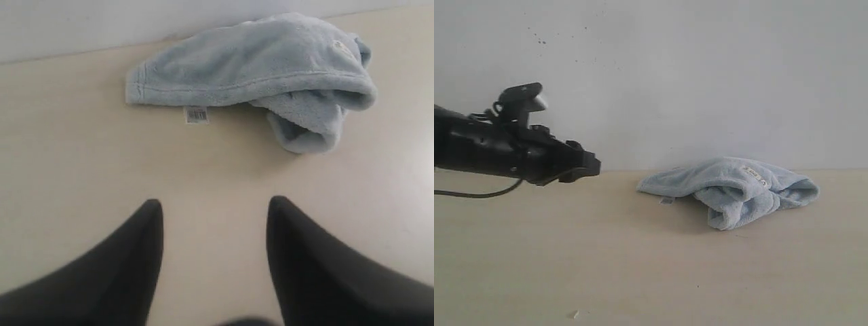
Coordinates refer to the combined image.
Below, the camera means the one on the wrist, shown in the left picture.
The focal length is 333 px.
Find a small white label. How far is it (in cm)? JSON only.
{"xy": [197, 114], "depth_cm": 39.7}
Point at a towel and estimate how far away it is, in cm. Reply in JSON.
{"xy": [258, 65], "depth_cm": 37.6}
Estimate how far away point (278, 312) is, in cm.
29.2
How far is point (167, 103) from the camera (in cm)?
38.4
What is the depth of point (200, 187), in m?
0.34
